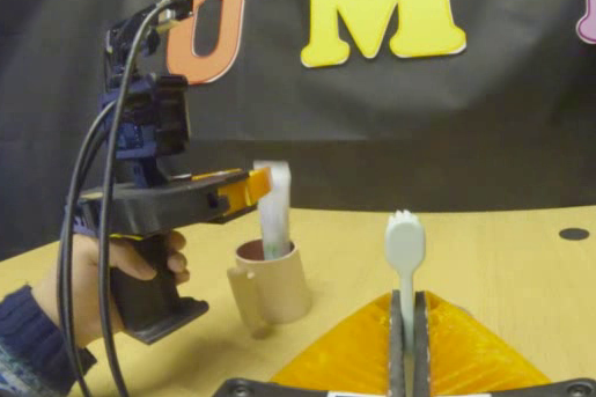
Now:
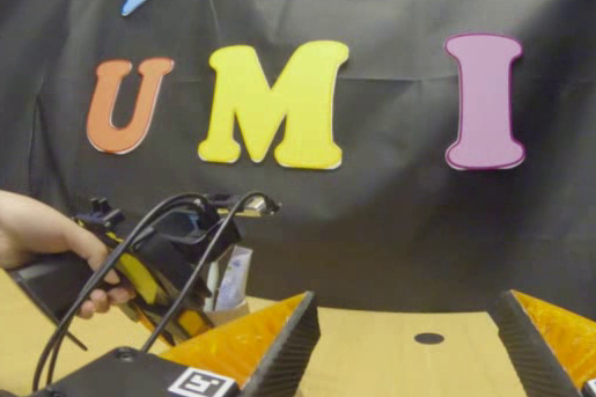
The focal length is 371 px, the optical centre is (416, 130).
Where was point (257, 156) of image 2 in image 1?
[370, 52]
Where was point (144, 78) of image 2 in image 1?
[224, 0]
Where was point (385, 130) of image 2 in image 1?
[509, 7]
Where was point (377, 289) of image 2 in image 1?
[512, 184]
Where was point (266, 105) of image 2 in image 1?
out of view
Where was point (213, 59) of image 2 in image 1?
out of view
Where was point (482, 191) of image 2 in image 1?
out of view
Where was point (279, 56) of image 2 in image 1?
out of view
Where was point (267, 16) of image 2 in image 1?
out of view
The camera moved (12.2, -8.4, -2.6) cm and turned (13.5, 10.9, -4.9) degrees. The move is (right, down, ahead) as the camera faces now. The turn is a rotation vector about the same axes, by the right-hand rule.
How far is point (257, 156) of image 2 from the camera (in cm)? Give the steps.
Match in image 1: (370, 52)
Lens distortion: too large to triangulate
Depth by eye ≈ 76.6 cm
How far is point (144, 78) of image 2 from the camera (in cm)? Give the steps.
Match in image 1: (224, 0)
Lens distortion: too large to triangulate
Depth by eye ≈ 82.1 cm
